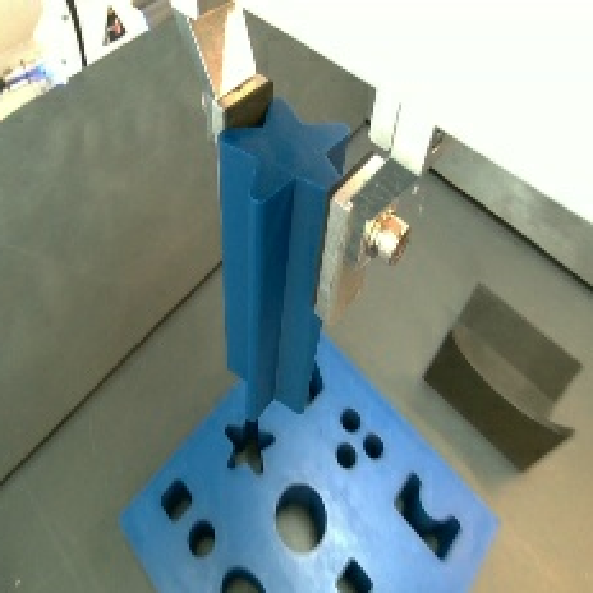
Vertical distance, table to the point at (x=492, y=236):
0 cm
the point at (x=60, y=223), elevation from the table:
10 cm
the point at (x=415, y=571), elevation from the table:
5 cm
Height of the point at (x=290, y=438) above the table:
5 cm
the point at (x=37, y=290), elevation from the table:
8 cm
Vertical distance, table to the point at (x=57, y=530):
0 cm
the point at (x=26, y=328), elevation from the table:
7 cm
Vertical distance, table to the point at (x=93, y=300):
5 cm
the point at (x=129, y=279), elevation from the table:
5 cm
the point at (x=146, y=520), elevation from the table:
5 cm
